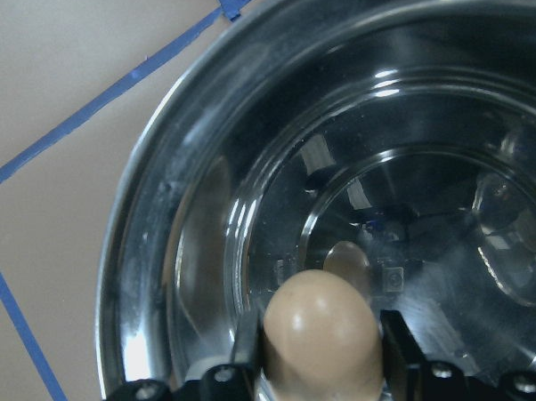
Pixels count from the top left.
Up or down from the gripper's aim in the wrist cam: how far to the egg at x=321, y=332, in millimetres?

Up by 14 mm

